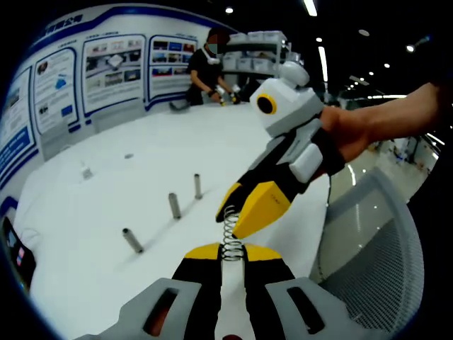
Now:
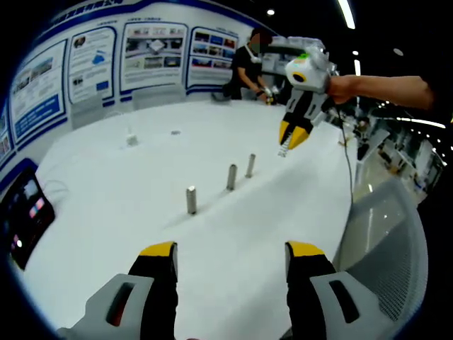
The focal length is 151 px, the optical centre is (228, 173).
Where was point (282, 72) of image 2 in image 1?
[245, 70]
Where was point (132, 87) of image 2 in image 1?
[95, 108]
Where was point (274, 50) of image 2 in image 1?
[234, 48]
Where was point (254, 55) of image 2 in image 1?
[211, 57]
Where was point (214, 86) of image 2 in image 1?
[176, 93]
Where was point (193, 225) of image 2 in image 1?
[141, 265]
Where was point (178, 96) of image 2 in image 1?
[139, 111]
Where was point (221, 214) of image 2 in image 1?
[167, 249]
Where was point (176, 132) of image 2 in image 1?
[129, 156]
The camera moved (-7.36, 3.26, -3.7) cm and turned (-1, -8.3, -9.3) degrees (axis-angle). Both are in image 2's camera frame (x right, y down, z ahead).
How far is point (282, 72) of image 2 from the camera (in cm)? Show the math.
In image 1: (245, 70)
Lens distortion: too large to triangulate
Depth: about 208.7 cm
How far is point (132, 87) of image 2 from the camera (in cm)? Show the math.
In image 1: (95, 108)
Lens distortion: too large to triangulate
Depth: about 144.5 cm
